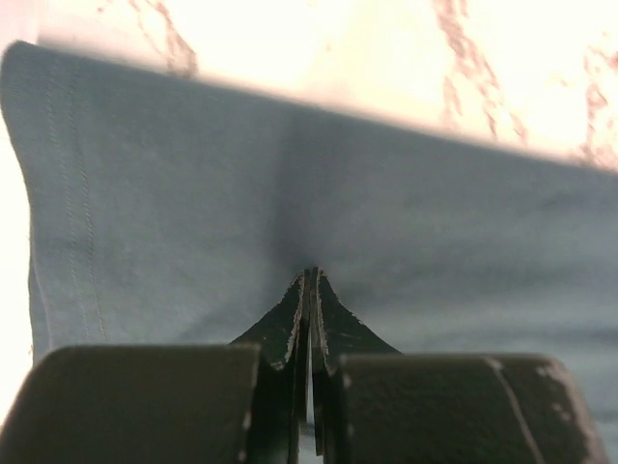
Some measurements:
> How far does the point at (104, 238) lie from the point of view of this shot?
Roughly 144 millimetres.
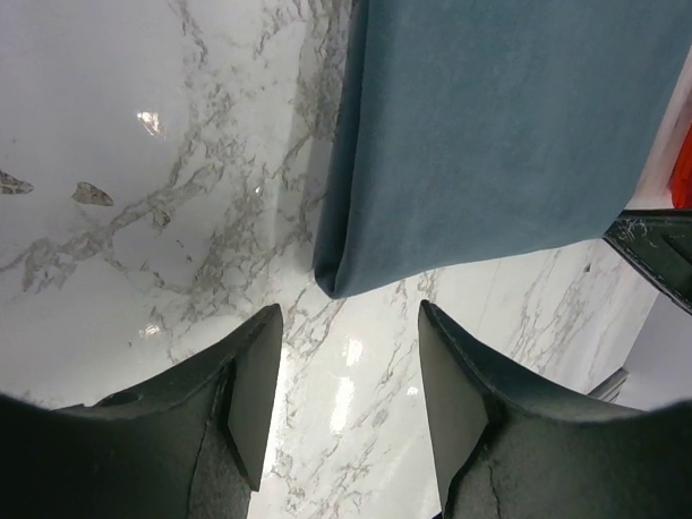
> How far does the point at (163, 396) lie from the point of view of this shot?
Roughly 76 millimetres.
